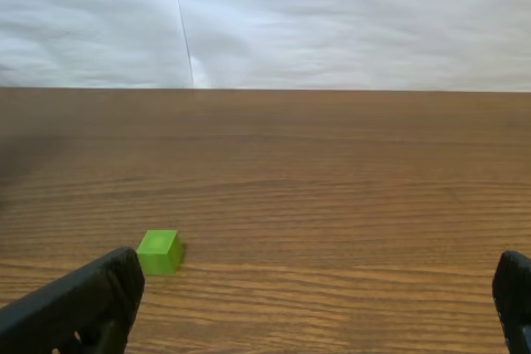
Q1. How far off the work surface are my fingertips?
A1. 7 inches

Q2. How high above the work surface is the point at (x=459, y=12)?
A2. 5 inches

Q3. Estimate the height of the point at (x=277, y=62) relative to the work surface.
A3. 2 inches

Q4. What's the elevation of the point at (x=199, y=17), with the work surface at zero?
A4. 5 inches

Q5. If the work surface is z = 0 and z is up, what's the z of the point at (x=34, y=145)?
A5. 0 inches

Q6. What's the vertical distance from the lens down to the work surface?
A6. 10 inches

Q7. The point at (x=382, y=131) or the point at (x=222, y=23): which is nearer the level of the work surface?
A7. the point at (x=382, y=131)

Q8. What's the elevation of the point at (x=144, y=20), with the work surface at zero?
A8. 5 inches

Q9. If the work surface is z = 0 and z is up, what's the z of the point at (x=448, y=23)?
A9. 4 inches

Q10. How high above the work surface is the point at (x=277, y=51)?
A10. 3 inches

